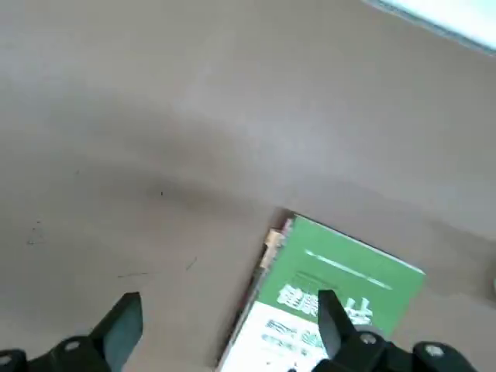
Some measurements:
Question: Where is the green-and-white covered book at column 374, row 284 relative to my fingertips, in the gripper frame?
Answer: Right 159 millimeters / down 85 millimeters / forward 195 millimeters.

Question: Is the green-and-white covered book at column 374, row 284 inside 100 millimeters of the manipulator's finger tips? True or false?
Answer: False.

